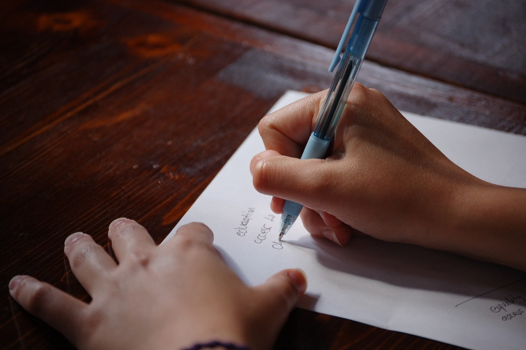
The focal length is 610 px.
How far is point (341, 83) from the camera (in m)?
0.285
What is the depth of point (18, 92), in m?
0.386
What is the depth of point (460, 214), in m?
0.286
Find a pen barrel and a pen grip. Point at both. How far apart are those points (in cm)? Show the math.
Pen barrel: pixel (336, 97), depth ≈ 28.6 cm
Pen grip: pixel (308, 153), depth ≈ 29.4 cm
Gap across the image ≈ 2.9 cm
Depth gap = 29.4 - 28.6 = 0.8 cm
Total distance = sqrt(gap across the image^2 + depth gap^2) = sqrt(2.9^2 + 0.8^2) = 3.0 cm
